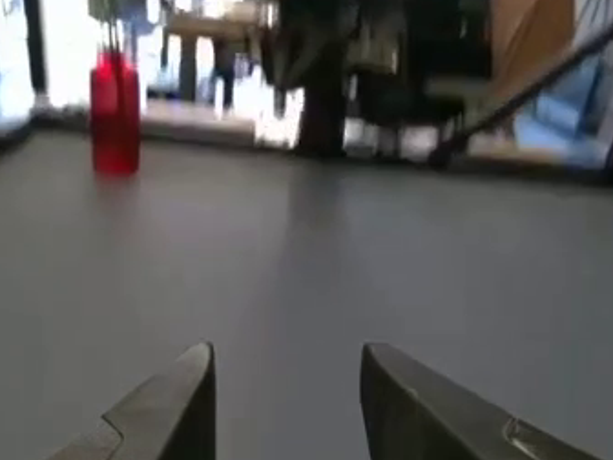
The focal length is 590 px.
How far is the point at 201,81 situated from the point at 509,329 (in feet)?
5.89

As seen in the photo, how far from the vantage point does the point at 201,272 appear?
0.47 meters

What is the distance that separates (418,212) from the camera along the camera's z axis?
0.65m

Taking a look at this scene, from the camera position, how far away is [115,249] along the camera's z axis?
485 mm

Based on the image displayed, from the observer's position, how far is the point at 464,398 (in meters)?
0.08

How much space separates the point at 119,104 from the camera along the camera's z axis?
23.88 inches

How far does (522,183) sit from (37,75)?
3818 mm

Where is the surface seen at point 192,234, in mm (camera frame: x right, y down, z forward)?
(-104, 4, 528)

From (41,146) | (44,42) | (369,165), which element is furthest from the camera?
(44,42)

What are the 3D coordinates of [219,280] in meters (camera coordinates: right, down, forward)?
(-0.070, 0.040, 0.463)

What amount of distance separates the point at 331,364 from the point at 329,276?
0.12m

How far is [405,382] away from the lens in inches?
3.47

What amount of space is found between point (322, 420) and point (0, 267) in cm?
27.9

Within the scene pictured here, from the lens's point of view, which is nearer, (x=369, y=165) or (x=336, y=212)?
(x=336, y=212)

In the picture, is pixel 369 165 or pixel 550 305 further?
pixel 369 165

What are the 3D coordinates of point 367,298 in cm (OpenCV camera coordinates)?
(4.6, 5.4, 46.7)

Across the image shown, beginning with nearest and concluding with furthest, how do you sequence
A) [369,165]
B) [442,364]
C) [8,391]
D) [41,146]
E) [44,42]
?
[8,391] → [442,364] → [41,146] → [369,165] → [44,42]

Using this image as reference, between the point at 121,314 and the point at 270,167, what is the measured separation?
0.36 metres

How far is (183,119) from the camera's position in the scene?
829 mm

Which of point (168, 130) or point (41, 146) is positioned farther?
point (168, 130)

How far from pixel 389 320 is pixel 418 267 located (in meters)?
0.10

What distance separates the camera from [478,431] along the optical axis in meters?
0.07

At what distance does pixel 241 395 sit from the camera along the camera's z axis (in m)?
0.35
